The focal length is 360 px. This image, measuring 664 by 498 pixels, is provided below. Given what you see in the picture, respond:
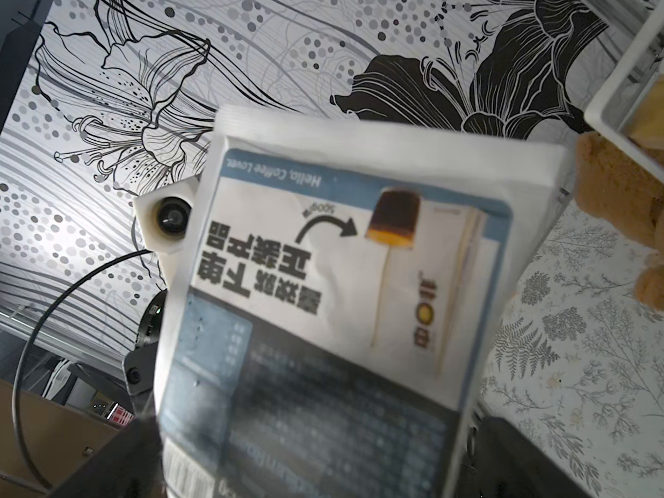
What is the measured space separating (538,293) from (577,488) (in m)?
0.670

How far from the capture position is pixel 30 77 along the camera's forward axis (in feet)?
1.894

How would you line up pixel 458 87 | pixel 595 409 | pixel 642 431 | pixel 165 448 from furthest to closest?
1. pixel 458 87
2. pixel 595 409
3. pixel 642 431
4. pixel 165 448

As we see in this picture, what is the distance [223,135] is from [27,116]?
71.6 cm

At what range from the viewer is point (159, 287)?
2.289 ft

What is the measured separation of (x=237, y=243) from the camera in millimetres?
99

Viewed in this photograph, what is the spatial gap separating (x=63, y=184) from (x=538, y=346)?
86.2cm

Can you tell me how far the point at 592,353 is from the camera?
1.739 ft

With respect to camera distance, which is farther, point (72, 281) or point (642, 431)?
point (72, 281)

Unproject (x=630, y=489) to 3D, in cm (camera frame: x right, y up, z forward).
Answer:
(33.2, -24.8, 42.8)

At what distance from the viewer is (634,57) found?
0.655ft

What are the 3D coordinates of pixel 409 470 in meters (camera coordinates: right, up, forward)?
(0.016, -0.042, 0.076)

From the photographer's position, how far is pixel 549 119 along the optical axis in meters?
0.721

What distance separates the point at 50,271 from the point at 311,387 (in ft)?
2.556

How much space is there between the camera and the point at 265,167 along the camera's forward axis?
99 mm

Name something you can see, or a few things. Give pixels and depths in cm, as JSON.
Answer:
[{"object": "blue-panelled pouch", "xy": [343, 332], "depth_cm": 8.5}]

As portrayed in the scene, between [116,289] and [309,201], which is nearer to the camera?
[309,201]

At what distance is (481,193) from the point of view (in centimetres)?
7.5
